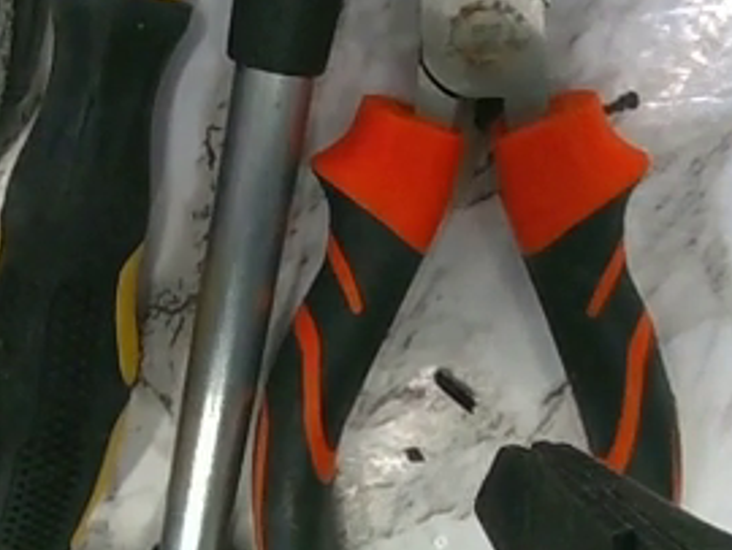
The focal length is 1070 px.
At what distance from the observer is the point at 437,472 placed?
187 mm

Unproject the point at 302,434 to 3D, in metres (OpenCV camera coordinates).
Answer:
(-0.010, 0.025, 0.166)

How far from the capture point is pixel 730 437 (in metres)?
0.18

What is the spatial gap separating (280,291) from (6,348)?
4.5cm

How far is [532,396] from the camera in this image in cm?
18.2

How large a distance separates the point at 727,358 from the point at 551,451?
0.05m

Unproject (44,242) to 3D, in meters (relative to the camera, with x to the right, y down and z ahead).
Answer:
(-0.047, -0.005, 0.152)

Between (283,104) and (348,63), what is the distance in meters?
0.02

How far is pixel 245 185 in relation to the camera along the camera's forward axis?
0.16 meters

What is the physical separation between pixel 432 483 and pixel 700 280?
56 millimetres

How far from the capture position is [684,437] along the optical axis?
0.603ft

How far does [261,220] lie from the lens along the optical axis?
159 mm

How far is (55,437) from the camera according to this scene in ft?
0.52

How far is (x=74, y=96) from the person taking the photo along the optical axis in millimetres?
149

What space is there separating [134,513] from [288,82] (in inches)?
3.45

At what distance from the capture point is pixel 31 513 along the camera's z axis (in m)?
0.16

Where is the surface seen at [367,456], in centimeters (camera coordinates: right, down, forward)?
(0.0, 3.2, 18.7)

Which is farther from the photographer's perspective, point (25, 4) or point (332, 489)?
point (332, 489)
